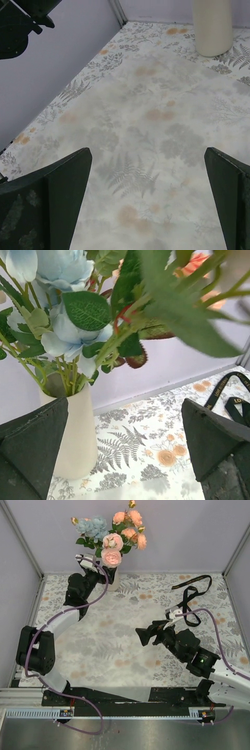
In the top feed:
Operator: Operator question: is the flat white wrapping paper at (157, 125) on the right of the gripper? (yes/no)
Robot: yes
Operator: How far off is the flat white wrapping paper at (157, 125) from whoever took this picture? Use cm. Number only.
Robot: 49
